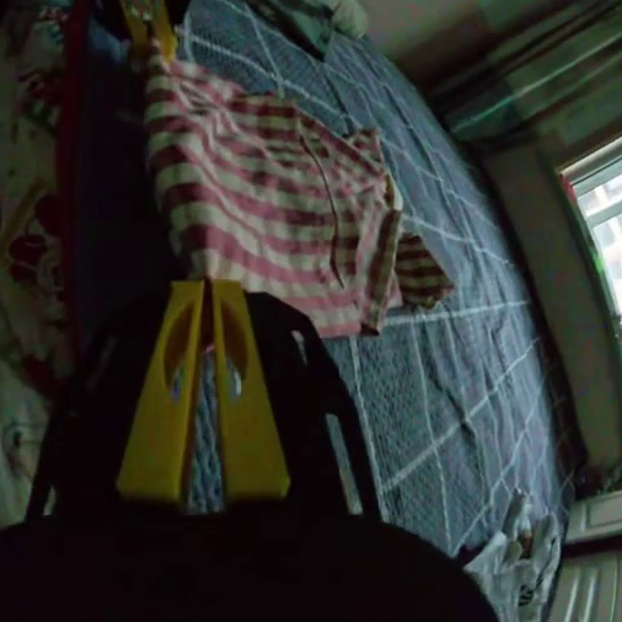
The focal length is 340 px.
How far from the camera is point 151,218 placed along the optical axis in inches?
8.63

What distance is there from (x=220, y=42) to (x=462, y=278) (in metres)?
0.686

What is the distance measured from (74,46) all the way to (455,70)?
2.015 metres

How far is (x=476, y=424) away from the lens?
1.989 feet

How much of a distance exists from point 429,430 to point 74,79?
56.6 cm

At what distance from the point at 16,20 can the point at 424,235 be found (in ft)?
2.335

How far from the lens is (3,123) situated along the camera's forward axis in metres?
0.156

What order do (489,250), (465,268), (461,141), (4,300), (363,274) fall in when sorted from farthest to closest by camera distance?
(461,141) → (489,250) → (465,268) → (363,274) → (4,300)

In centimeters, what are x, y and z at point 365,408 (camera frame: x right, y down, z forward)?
(6.1, 10.3, 36.7)

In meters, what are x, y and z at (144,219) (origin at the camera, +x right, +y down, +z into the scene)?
(-0.114, -0.064, 0.214)

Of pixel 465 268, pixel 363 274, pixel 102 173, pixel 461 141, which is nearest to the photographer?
pixel 102 173

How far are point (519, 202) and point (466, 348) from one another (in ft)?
4.847

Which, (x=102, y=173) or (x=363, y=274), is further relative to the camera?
(x=363, y=274)

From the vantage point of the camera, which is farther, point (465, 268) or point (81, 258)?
point (465, 268)

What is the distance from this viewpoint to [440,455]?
0.471 m

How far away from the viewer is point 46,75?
0.177m

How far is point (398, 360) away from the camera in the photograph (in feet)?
1.458

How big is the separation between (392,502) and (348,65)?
0.915 m

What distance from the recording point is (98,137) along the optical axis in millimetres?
198

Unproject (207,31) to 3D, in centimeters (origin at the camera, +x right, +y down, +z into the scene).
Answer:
(-11.6, -36.9, 34.8)

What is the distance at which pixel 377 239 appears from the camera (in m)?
0.429

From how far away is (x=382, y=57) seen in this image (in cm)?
126.6

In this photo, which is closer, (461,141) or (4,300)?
(4,300)
